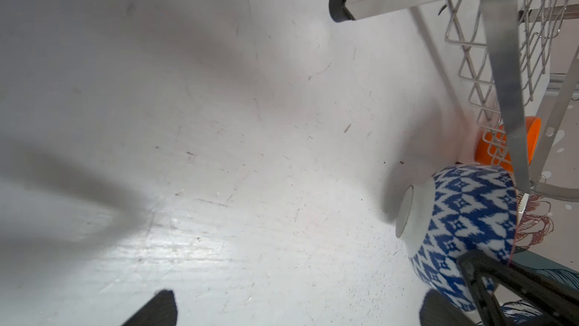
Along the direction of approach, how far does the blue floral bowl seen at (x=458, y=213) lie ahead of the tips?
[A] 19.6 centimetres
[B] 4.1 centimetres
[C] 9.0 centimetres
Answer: C
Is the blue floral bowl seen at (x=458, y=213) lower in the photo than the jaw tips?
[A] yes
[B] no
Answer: B
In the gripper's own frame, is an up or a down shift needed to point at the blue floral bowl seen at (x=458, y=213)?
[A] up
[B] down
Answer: B
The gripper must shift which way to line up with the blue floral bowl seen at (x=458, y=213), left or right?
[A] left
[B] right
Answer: B
